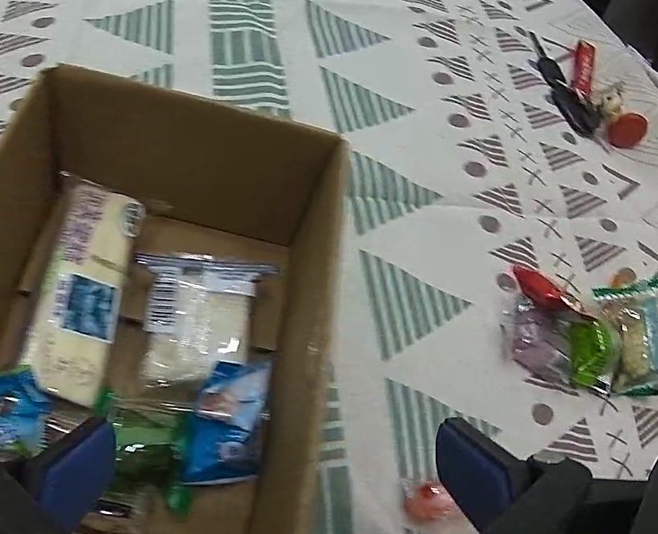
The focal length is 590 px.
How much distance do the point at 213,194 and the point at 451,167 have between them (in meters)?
0.196

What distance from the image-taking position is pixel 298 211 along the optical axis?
320 millimetres

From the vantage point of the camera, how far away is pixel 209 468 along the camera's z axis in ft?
0.789

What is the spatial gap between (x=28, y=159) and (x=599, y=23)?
633 mm

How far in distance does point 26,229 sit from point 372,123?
258mm

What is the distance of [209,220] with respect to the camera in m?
0.331

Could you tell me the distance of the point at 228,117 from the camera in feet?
0.899

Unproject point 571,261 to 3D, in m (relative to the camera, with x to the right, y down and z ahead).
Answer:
(0.187, -0.005, 0.430)

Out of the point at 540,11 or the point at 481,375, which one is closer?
the point at 481,375

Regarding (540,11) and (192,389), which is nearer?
(192,389)

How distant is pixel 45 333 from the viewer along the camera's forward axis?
0.247 metres

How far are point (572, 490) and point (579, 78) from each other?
54.5cm

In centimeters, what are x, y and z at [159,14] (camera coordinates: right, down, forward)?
(-13.5, -20.8, 43.9)

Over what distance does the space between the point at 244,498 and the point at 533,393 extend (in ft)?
0.645

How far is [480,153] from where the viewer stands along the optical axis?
44.8 centimetres

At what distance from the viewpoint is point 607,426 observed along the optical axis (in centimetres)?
36.2

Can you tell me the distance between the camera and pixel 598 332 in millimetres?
363

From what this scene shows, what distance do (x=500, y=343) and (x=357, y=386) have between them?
10.7 cm

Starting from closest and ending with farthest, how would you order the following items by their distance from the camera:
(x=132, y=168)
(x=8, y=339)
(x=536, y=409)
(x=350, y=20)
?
1. (x=8, y=339)
2. (x=132, y=168)
3. (x=536, y=409)
4. (x=350, y=20)

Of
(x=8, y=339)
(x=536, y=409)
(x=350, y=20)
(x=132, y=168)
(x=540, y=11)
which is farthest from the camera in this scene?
(x=540, y=11)

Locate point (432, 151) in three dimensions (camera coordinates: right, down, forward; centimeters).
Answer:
(7.8, -8.7, 43.4)

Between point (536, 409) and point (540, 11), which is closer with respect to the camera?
point (536, 409)

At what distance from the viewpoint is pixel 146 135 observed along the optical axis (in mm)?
286
